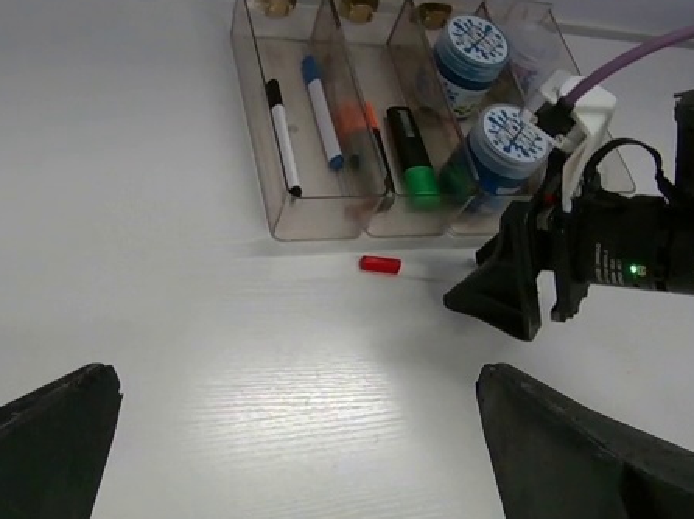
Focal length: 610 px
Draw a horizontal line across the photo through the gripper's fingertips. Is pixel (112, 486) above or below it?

Pixel (112, 486) appears below the gripper's fingertips in the photo.

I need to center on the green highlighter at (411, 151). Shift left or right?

It's right for the green highlighter at (411, 151).

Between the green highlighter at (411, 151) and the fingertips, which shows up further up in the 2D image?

The green highlighter at (411, 151) is further up in the 2D image.

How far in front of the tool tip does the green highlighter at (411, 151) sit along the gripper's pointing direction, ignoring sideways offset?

36.0cm more.

